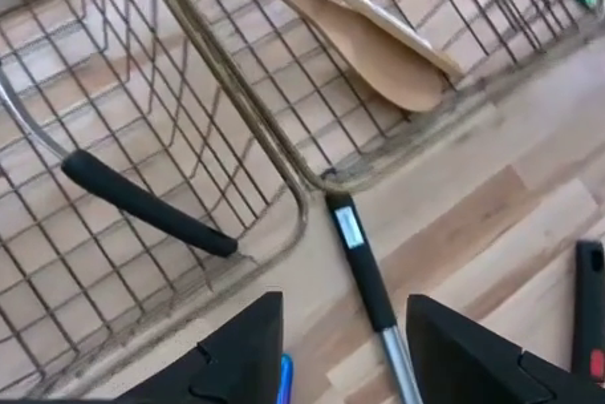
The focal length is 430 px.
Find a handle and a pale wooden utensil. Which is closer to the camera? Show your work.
Handle: pixel (85, 170), depth ≈ 25.4 cm
Pale wooden utensil: pixel (396, 71), depth ≈ 34.9 cm
Comparison: 25.4 < 34.9
Closer: handle
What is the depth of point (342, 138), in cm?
35.0
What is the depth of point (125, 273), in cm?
30.6
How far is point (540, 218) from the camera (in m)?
0.383
